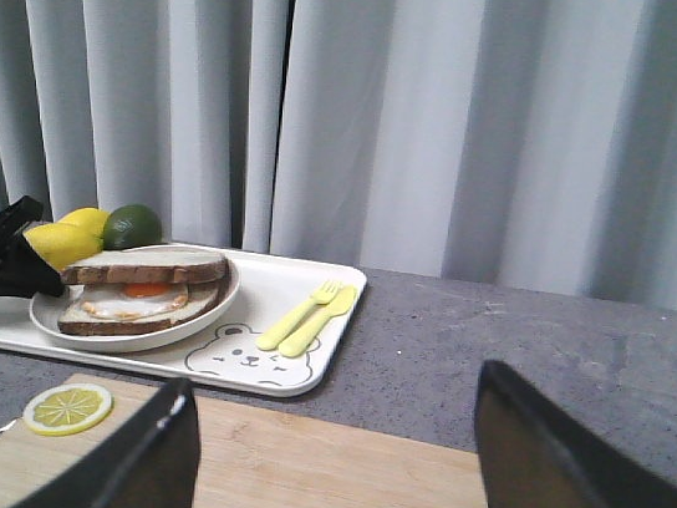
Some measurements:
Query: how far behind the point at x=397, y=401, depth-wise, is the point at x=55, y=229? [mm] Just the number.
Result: 162
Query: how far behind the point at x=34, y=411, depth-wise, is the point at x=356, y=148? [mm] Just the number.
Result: 339
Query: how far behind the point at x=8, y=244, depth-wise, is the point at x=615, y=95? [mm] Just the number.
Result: 95
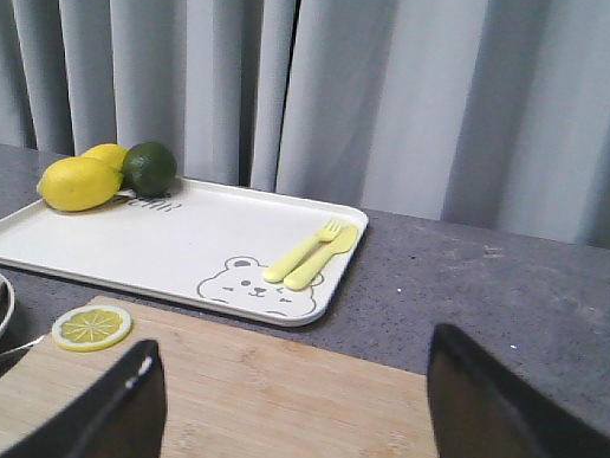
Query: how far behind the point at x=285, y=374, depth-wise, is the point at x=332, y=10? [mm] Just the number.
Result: 264
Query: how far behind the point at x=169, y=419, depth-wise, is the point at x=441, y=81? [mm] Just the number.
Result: 590
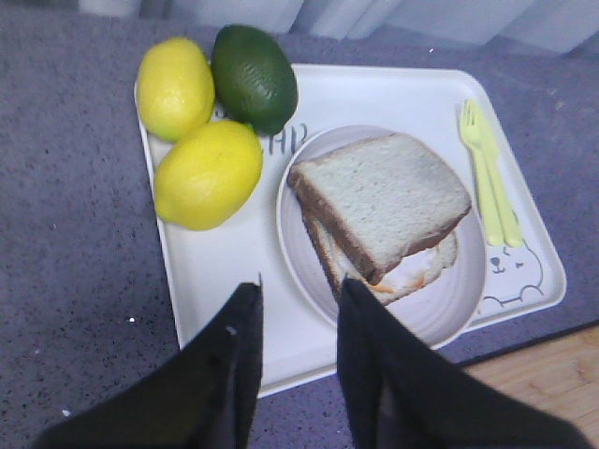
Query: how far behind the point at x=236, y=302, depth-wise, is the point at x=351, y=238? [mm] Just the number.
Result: 221
